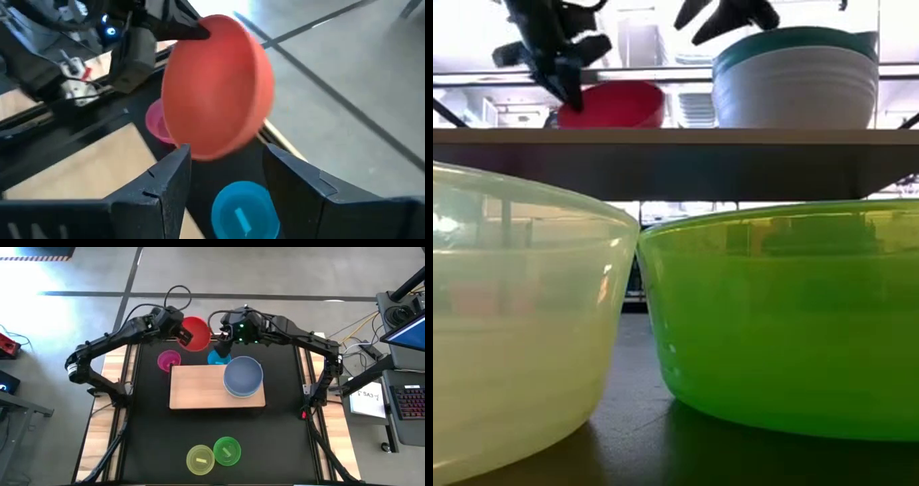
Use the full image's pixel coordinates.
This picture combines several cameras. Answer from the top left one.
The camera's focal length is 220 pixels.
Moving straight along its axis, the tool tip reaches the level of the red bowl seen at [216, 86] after 7.4 inches.
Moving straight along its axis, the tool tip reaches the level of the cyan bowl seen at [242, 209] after 9.5 inches.
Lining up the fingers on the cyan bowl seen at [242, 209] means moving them 2.0 inches right and 10.2 inches down.
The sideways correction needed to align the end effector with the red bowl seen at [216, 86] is 0.2 inches left.
